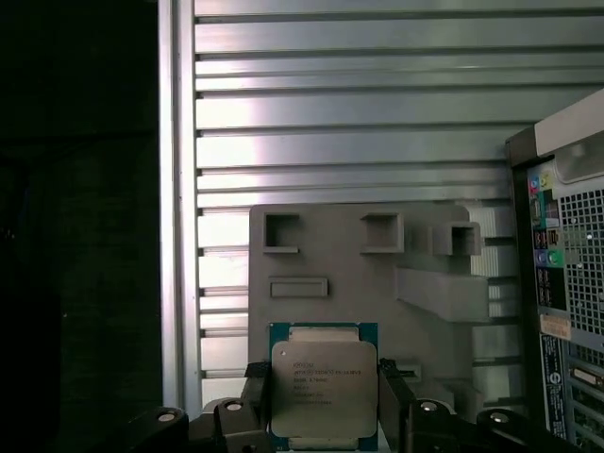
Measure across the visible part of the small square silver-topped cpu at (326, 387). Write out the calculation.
Actual size ≈ 4.1 cm
Edge pixels: (273, 387), (377, 387)
Size in the image = 377 - 273 = 104 px
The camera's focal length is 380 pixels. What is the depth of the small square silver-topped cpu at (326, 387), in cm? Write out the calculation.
Depth = focal length · actual size / size in the image = 380 · 4.1 / 104 = 15.0 cm
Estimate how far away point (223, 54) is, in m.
0.385
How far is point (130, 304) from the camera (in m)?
1.188
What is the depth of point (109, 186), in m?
1.209
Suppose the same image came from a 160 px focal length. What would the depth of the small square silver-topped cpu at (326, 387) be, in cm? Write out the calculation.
Depth = focal length · actual size / size in the image = 160 · 4.1 / 104 = 6.3 cm
